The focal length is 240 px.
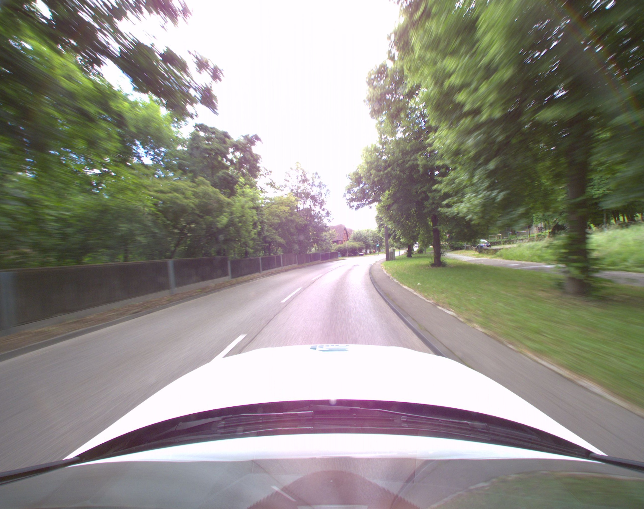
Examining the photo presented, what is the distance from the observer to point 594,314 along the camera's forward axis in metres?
4.19

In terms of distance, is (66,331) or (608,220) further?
(608,220)

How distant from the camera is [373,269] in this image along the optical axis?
18.9 meters

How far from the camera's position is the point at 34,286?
4489 millimetres

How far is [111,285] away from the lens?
19.6 feet

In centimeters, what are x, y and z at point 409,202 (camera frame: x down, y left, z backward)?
(-316, -529, -1531)

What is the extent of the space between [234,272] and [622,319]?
505 inches

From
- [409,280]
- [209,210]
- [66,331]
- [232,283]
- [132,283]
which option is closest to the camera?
[66,331]

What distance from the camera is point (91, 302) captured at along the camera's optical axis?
5.44 m

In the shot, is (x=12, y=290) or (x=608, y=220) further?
(x=608, y=220)

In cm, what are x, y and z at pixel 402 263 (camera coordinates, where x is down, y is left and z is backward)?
(87, -615, -1956)

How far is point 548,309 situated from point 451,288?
293cm

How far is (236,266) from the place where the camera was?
12.7 meters

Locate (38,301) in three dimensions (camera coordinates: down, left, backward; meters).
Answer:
(0.90, 5.41, -4.52)

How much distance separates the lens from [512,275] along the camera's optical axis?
9081 mm

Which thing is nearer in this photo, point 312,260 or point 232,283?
point 232,283

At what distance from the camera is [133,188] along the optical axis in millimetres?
7106

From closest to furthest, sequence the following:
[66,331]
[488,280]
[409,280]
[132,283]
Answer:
[66,331], [132,283], [488,280], [409,280]

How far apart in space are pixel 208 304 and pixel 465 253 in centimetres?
2948

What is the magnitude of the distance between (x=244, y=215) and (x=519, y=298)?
1102cm

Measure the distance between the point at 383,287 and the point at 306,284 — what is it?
396 cm

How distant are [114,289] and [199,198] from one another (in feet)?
16.7

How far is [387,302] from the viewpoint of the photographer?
7200 millimetres
